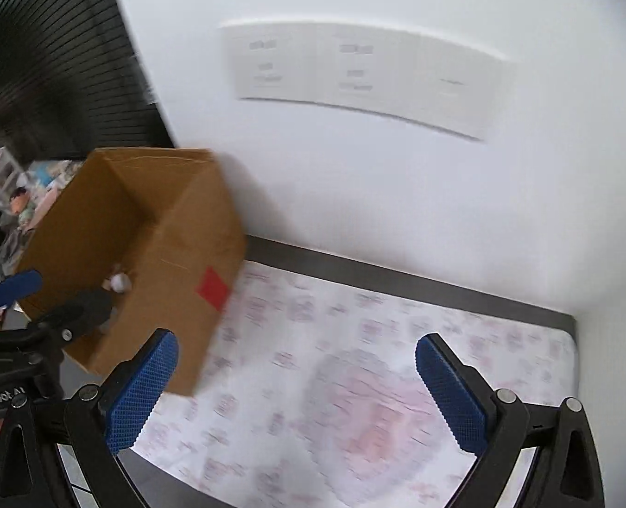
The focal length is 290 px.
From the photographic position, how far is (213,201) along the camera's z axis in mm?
381

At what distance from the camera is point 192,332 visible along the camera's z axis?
1.249ft

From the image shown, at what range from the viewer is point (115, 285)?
0.447m

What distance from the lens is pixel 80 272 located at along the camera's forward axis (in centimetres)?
40.4

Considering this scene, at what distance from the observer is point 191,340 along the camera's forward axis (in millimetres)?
381

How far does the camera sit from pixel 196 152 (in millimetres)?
367

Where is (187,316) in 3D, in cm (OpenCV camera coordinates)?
(-17.5, 8.8, 36.4)

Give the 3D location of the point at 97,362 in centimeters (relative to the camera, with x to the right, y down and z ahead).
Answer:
(-20.9, 10.5, 20.2)

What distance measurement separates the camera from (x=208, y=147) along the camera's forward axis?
0.381 metres

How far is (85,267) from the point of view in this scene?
1.365 feet

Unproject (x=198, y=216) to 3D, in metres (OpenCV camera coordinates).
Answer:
(-0.151, -0.051, 0.354)

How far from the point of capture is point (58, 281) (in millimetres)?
356
